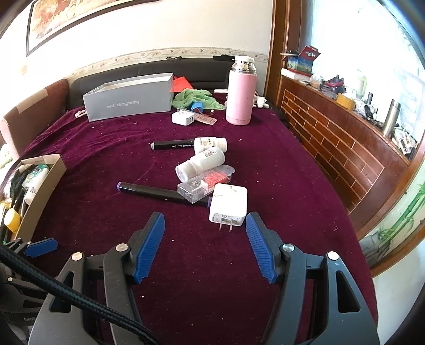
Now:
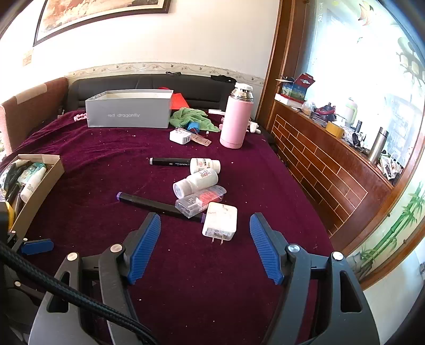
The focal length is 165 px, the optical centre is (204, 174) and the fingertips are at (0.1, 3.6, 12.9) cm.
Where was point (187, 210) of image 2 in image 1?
[191, 195]
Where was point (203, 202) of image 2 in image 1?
[208, 184]
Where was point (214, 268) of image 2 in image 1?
[223, 259]
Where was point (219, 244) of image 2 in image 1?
[228, 231]
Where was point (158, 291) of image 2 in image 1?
[162, 286]
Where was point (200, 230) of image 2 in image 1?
[207, 216]
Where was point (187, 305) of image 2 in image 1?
[194, 301]
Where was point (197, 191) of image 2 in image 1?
[202, 173]
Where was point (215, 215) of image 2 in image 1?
[222, 198]
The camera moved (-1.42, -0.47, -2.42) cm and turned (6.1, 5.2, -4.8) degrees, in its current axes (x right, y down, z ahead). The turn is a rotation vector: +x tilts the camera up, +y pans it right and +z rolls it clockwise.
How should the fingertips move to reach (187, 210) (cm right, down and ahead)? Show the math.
Match in image 1: (191, 195)
Lens distortion: small
With the camera's turn undone = (191, 195) rotated by (-6.1, -5.2, 4.8) degrees = (173, 212)
Shift in x = 173 - 187 = -14 px
Pixels from centre = 173 - 204 = -31 px
Depth = (focal length * move right - pixels from centre * move ahead) / shift = (165 * (-1.42) - (-31) * (-2.42)) / (-14) = (-234.3 - 75.02) / (-14) = -309.32 / (-14) = 22.1 cm
Right of the camera: about -2.2 cm
Down from the camera: about 5.0 cm
Offset = (right, down, depth) - fingertips = (-2.2, 5.0, 22.1) - (0.1, 3.6, 12.9) = (-2.3, 1.4, 9.2) cm
Between the fingers? no
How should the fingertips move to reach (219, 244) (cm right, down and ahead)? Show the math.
Match in image 1: (228, 231)
Lens distortion: small
With the camera's turn undone = (228, 231) rotated by (-6.1, -5.2, 4.8) degrees = (208, 252)
Shift in x = 208 - 219 = -11 px
Pixels from centre = 208 - 204 = 4 px
Depth = (focal length * move right - pixels from centre * move ahead) / shift = (165 * (-1.42) - 4 * (-2.42)) / (-11) = (-234.3 - (-9.68)) / (-11) = -224.62 / (-11) = 20.4 cm
Right of the camera: about 2.1 cm
Down from the camera: about 9.3 cm
Offset = (right, down, depth) - fingertips = (2.1, 9.3, 20.4) - (0.1, 3.6, 12.9) = (2.0, 5.7, 7.5) cm
Between the fingers? no
